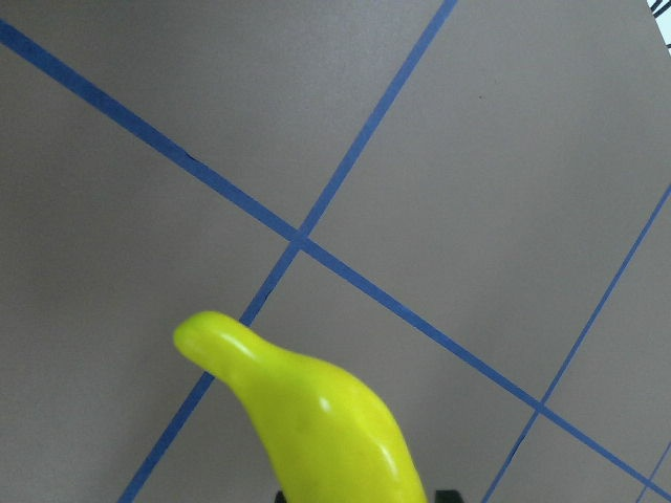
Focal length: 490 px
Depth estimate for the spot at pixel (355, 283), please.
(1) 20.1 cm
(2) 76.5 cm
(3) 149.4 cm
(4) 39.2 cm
(4) 39.2 cm
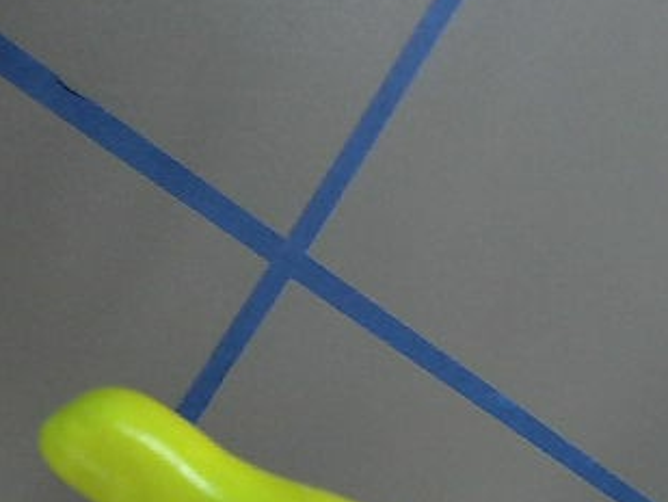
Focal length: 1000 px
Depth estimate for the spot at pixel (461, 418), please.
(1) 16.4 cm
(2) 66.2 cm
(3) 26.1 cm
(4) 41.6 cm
(4) 41.6 cm
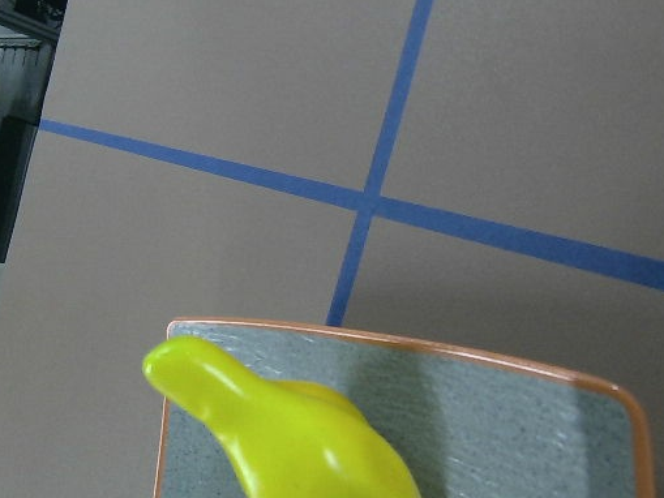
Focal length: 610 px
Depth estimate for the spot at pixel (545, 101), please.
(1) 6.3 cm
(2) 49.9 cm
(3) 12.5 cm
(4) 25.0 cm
(4) 25.0 cm
